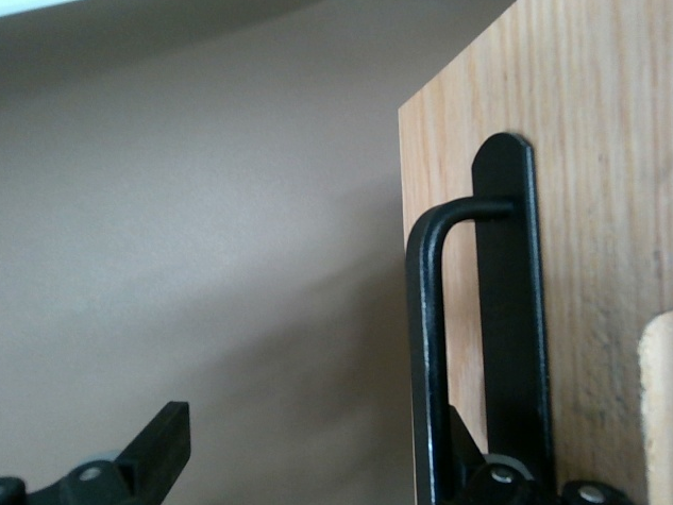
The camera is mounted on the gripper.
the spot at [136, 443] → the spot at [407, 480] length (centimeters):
34
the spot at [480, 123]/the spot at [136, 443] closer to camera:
spot at [136, 443]
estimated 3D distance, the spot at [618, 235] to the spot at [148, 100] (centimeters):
34
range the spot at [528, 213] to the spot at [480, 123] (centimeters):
4
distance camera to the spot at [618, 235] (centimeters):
10
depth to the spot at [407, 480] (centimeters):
39
